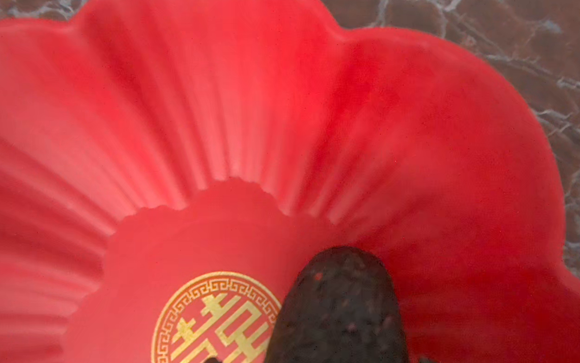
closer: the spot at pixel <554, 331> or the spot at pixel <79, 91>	the spot at pixel <554, 331>
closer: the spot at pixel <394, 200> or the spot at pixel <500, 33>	the spot at pixel <394, 200>
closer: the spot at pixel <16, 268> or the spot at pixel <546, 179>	the spot at pixel <546, 179>
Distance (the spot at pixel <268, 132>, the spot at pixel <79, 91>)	2.7 inches
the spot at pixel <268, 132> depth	5.0 inches
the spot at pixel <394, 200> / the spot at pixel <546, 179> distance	1.8 inches
